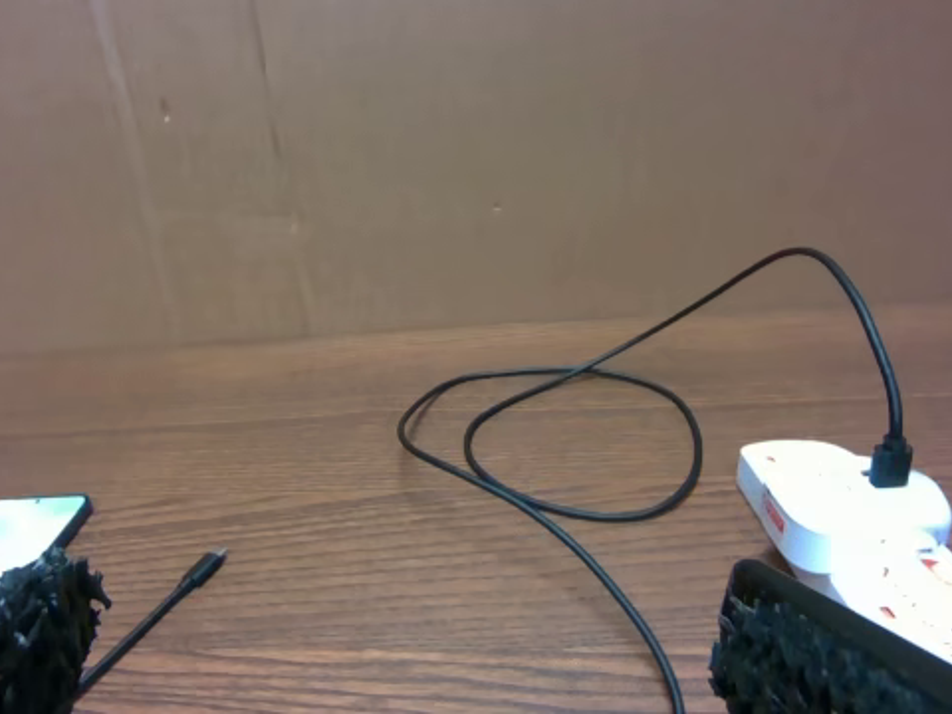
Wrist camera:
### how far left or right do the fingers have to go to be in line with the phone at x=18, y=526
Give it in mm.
left by 252 mm

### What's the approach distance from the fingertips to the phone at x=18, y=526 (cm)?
approx. 25.0 cm

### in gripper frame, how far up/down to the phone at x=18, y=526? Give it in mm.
down by 196 mm

